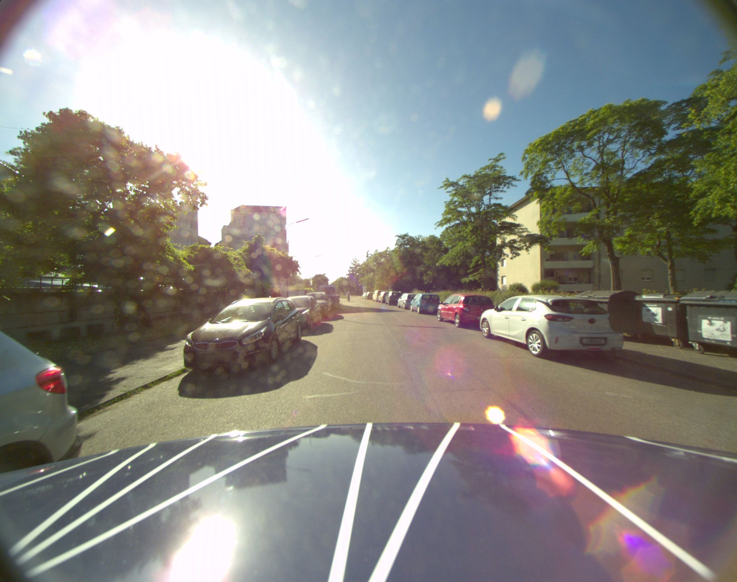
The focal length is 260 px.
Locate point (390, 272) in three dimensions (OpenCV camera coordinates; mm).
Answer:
(3875, -4117, 49398)

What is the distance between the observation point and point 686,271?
29750mm

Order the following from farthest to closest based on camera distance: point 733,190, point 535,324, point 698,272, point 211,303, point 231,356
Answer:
point 698,272 > point 211,303 > point 733,190 > point 535,324 > point 231,356

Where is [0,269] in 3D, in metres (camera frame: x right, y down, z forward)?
(-10.30, -0.67, 7.21)

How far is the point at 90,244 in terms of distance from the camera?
29.1ft

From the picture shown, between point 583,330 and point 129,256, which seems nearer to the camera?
point 583,330

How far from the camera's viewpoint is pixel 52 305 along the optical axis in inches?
332

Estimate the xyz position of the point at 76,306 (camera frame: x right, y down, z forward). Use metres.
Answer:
(-10.31, 0.46, 9.11)

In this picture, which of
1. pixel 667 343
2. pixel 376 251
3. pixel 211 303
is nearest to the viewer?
pixel 667 343

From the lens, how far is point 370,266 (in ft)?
251

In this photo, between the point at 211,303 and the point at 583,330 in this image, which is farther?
the point at 211,303

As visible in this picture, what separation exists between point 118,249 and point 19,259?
250 centimetres

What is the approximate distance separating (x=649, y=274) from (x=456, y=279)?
26374 millimetres

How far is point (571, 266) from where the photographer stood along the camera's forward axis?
3059 centimetres

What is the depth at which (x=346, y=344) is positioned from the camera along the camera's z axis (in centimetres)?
831

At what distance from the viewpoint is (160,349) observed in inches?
302

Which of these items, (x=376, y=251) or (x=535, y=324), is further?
(x=376, y=251)

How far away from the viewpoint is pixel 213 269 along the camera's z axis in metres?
15.6

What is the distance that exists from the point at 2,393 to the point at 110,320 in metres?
12.1

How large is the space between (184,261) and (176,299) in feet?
7.24

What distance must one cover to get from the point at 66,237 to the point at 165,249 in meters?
2.66

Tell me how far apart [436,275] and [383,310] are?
29.9 m

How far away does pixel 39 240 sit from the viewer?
7054mm
